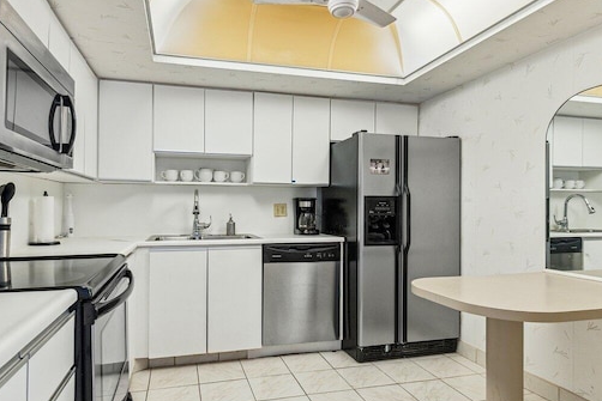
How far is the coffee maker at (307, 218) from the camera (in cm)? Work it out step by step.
Edge pixels: (305, 197), (306, 234)
True span ≈ 34.1 cm
Span in pixels = √((306 - 305)² + (234 - 197)²) = 37 px
Focal length ≈ 400 px
Depth = focal length · true span / span in pixels = 400 · 34.1 / 37 = 368.6 cm
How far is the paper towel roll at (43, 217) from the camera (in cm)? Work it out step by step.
Edge pixels: (44, 191), (44, 245)
True span ≈ 33.1 cm
Span in pixels = 245 - 191 = 54 px
Depth = focal length · true span / span in pixels = 400 · 33.1 / 54 = 245.2 cm
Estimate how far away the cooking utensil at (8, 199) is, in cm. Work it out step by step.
Edge pixels: (12, 182), (2, 216)
True span ≈ 17.6 cm
Span in pixels = √((12 - 2)² + (216 - 182)²) = 35 px
Depth = focal length · true span / span in pixels = 400 · 17.6 / 35 = 201.1 cm
